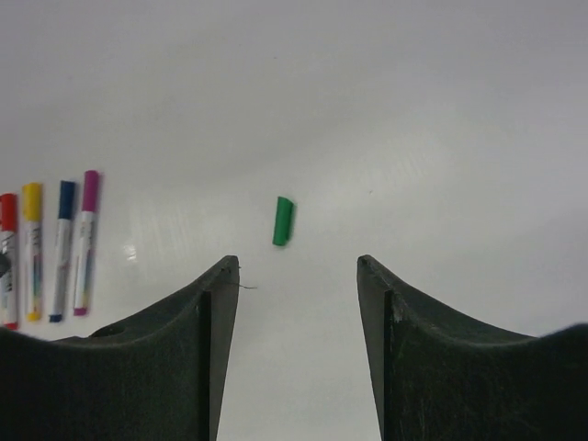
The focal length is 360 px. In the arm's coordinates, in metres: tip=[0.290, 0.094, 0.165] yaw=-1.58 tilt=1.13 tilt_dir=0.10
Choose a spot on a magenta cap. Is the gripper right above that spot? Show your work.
Magenta cap: pixel (90, 176)
Where the gripper would land: (340, 285)
Gap right in the picture ≈ -0.245 m
Gap up in the picture ≈ 0.109 m
Picture right, in the arm's axes = (cos(yaw), sin(yaw)) = (cos(-1.58), sin(-1.58)) = (-0.009, -1.000)
Picture up, in the arm's axes = (-sin(yaw), cos(yaw)) = (1.000, -0.009)
Move = gap right × picture right + gap up × picture up = -0.245 × (-0.009, -1.000) + 0.109 × (1.000, -0.009) = (0.111, 0.244) m
Goal = tip + move = (0.290, 0.094) + (0.111, 0.244) = (0.401, 0.338) m
Length of the move = √(0.111² + 0.244²) = 0.268 m
Lined up (within 0.02 m)? 0.268 ≥ 0.02, so no
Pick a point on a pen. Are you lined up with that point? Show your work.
Pen: pixel (66, 187)
Where the gripper would land: (340, 285)
Gap right in the picture ≈ -0.271 m
Gap up in the picture ≈ 0.100 m
Picture right, in the arm's axes = (cos(yaw), sin(yaw)) = (cos(-1.58), sin(-1.58)) = (-0.009, -1.000)
Picture up, in the arm's axes = (-sin(yaw), cos(yaw)) = (1.000, -0.009)
Move = gap right × picture right + gap up × picture up = -0.271 × (-0.009, -1.000) + 0.100 × (1.000, -0.009) = (0.102, 0.270) m
Goal = tip + move = (0.290, 0.094) + (0.102, 0.270) = (0.392, 0.364) m
Length of the move = √(0.102² + 0.270²) = 0.289 m
Lined up (within 0.02 m)? 0.289 ≥ 0.02, so no
